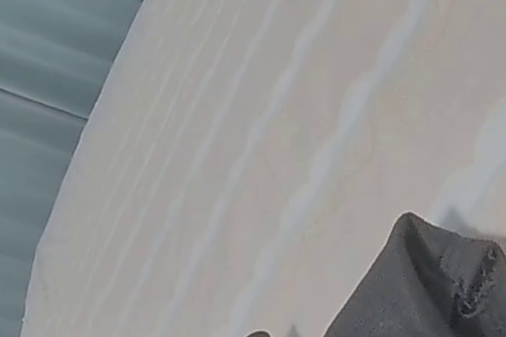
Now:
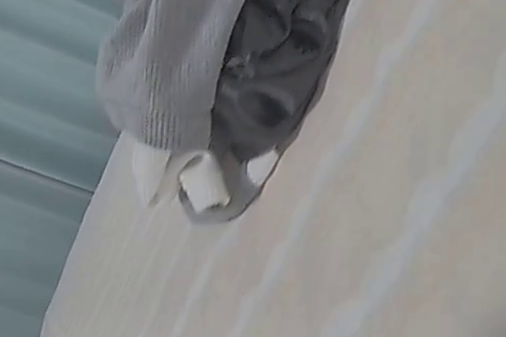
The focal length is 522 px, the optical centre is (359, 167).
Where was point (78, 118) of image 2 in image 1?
[75, 40]
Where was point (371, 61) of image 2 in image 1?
out of view
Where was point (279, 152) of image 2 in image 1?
out of view
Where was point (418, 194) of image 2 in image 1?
out of view
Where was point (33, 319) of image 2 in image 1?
[26, 264]
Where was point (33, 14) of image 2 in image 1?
out of view
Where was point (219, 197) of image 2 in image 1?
out of view
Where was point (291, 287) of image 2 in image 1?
out of view
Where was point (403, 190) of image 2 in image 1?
out of view
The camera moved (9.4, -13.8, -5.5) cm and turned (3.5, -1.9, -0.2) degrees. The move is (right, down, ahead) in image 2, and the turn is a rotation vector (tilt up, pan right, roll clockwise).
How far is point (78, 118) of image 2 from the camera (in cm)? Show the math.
Same point in image 1: (75, 40)
Lens distortion: too large to triangulate
Estimated depth ≈ 152.4 cm
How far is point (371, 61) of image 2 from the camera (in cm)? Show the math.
Same point in image 1: out of view, so can't triangulate
Estimated depth ≈ 25.0 cm
